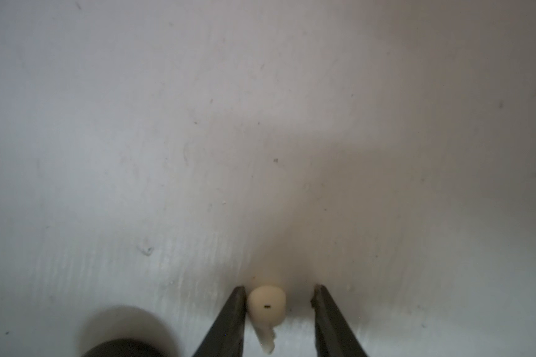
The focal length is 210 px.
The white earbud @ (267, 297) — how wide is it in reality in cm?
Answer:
1.4 cm
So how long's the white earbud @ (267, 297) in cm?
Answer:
3.0 cm
